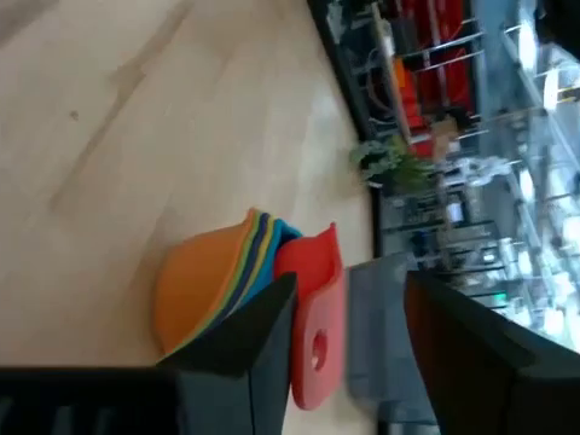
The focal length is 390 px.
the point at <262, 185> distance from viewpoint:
328 mm
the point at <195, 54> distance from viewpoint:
269 mm
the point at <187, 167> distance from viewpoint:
238 mm
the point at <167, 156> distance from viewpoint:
223 mm
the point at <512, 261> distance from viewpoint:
4176 mm
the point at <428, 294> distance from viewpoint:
87 mm
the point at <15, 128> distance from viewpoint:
147 mm
